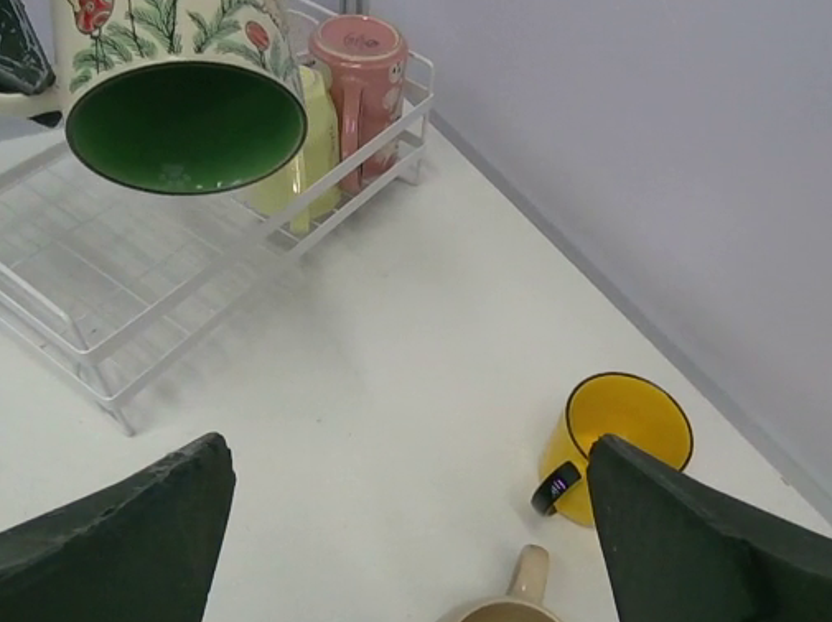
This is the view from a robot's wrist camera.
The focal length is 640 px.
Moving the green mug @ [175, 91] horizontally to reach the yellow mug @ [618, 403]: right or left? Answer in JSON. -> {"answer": "right"}
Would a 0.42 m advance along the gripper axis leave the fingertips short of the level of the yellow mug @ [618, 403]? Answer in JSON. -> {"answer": false}
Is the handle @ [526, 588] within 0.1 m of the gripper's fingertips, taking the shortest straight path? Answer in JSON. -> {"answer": false}
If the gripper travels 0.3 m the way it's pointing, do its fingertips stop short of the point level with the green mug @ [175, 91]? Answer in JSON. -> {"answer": false}
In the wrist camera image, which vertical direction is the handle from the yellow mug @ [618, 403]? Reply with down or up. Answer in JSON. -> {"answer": "down"}
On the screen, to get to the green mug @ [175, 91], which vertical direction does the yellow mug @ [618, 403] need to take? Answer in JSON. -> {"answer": "up"}
